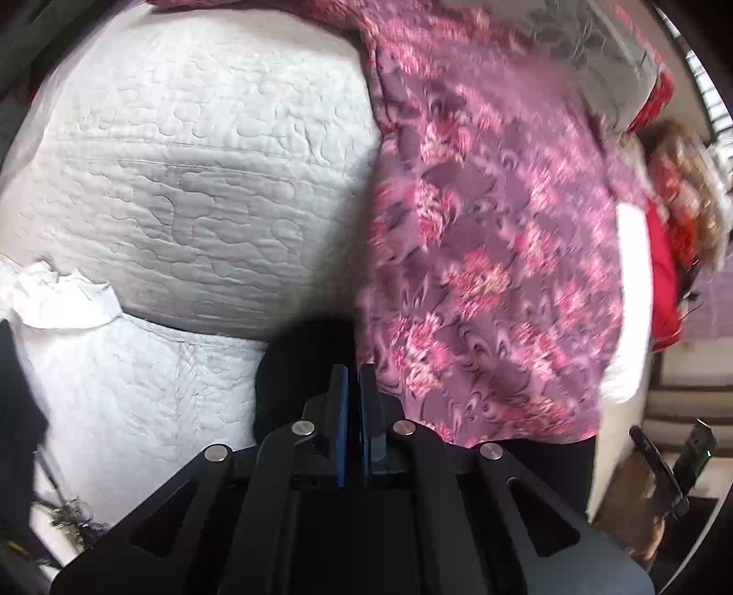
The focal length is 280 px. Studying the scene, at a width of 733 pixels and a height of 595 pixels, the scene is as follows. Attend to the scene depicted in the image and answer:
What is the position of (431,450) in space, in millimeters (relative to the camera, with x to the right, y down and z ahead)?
(21, 43, 71)

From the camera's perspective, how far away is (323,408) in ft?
0.301

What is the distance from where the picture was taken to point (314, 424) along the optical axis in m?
0.085

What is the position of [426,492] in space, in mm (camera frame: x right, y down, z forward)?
(16, 46, 55)

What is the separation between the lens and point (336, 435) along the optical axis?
7.9cm

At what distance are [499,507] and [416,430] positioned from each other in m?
0.037

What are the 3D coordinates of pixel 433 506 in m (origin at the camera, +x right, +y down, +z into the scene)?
(0.017, 0.047, 0.050)

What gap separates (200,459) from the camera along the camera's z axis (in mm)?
64

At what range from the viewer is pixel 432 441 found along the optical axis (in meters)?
0.075

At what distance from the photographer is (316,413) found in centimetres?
8.9

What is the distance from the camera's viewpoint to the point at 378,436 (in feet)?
0.255

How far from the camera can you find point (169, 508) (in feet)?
0.149

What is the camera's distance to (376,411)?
8.8 cm

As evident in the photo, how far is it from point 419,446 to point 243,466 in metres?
0.053
